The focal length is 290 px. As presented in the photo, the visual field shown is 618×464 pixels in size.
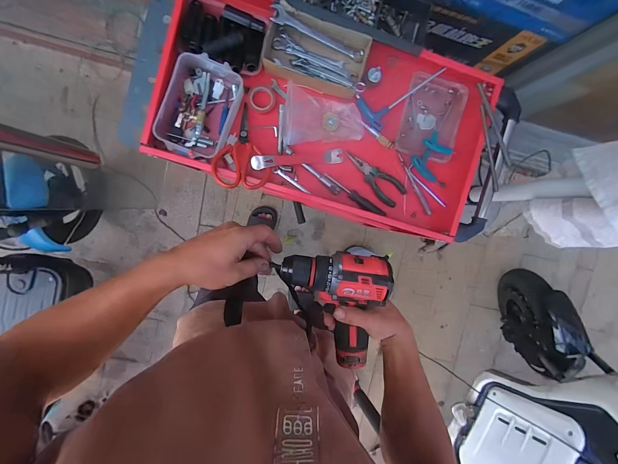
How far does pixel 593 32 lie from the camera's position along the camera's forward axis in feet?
2.120

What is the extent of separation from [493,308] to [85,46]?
2032 mm

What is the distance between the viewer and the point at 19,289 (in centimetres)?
88.9

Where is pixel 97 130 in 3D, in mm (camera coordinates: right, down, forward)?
(-853, -410, 1165)

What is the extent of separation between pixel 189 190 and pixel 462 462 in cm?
145.9

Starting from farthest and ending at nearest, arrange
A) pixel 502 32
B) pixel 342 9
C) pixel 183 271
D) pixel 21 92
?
pixel 21 92 > pixel 502 32 > pixel 342 9 > pixel 183 271

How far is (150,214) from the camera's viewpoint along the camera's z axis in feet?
3.955

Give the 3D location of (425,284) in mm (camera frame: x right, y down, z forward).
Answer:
(548, 246, 1358)

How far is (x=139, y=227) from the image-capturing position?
1237 millimetres

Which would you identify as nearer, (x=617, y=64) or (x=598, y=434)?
(x=598, y=434)

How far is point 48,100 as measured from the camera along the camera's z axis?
112.8cm

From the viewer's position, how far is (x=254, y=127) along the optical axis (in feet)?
1.977

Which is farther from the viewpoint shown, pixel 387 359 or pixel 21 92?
pixel 21 92

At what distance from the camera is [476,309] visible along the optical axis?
1.352m

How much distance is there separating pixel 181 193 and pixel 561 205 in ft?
4.054

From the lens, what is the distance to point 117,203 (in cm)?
117.4

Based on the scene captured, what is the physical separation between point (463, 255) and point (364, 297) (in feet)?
3.886

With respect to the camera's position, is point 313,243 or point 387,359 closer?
point 387,359

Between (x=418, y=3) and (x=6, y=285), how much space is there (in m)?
1.350

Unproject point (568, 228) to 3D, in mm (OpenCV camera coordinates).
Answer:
(561, -8, 625)

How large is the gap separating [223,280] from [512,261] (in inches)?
62.24

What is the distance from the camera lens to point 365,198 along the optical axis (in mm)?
639

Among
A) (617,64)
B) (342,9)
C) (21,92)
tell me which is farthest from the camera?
(21,92)
